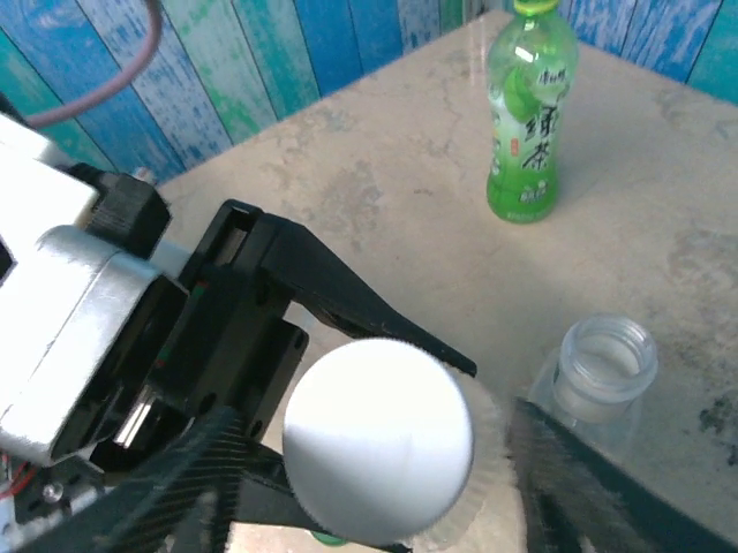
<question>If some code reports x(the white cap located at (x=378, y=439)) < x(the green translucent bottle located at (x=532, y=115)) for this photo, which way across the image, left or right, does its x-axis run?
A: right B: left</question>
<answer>A</answer>
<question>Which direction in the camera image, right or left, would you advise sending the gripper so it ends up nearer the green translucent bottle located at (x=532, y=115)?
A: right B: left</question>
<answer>A</answer>
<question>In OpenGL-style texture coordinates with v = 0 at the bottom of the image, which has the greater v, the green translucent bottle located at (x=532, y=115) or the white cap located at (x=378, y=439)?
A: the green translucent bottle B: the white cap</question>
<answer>A</answer>
